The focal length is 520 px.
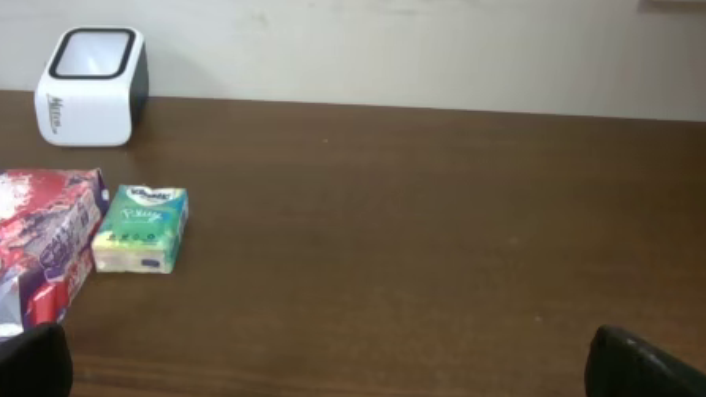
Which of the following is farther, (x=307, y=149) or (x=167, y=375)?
(x=307, y=149)

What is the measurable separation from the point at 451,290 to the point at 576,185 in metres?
0.216

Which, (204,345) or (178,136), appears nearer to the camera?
(204,345)

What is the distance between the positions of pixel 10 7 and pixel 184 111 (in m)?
0.236

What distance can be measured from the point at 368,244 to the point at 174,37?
36.4 cm

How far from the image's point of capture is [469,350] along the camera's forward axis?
1.054ft

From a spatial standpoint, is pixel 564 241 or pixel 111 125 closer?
pixel 564 241

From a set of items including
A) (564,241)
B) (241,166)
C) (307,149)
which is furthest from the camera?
(307,149)

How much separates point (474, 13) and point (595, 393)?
0.550 metres

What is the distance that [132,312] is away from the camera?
322 millimetres

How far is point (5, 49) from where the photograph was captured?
22.98 inches

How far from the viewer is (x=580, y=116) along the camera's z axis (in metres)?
0.654

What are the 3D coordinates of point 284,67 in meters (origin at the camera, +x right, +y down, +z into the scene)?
(-0.084, -0.159, 0.608)

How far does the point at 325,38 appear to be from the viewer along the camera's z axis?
1.935ft

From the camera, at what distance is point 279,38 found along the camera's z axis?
0.588 m

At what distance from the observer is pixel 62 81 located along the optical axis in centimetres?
47.1

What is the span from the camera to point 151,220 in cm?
35.4

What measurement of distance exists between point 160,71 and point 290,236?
332 mm

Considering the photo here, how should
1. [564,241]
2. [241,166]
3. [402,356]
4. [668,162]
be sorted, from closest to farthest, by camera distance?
1. [402,356]
2. [564,241]
3. [241,166]
4. [668,162]

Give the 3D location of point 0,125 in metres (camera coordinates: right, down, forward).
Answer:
(-0.380, -0.078, 0.525)

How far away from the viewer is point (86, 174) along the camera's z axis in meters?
0.344

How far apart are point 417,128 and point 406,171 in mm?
105

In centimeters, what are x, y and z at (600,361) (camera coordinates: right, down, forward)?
(4.4, 2.9, 9.5)
